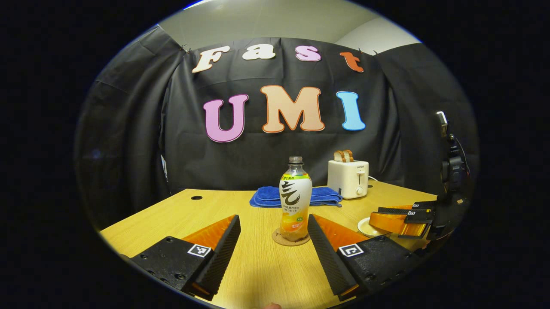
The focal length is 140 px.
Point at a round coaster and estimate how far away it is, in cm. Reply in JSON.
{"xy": [279, 239], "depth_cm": 25.8}
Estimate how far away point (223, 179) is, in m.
0.72
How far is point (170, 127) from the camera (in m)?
0.66
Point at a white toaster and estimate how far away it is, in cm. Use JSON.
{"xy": [348, 173], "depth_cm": 48.5}
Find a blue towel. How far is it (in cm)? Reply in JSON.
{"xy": [266, 198], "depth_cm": 50.7}
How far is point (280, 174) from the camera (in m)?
0.74
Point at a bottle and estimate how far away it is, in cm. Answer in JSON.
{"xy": [294, 183], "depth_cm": 23.2}
